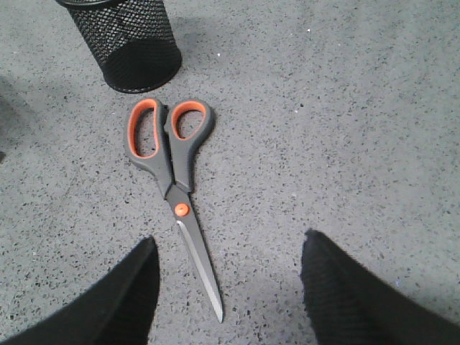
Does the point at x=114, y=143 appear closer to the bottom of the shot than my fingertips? no
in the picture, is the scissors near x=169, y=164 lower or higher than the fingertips higher
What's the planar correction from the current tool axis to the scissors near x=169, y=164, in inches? 1.9 inches left; 1.1 inches down
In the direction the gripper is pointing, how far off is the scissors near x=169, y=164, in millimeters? 166 millimeters
